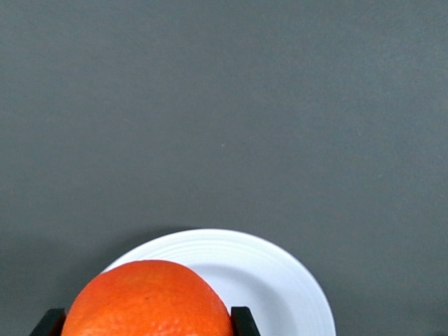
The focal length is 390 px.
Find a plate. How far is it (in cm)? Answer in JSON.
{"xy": [254, 274], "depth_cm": 30.8}
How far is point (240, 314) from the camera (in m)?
0.146
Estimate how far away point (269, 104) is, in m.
0.310
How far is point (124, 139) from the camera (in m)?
0.309
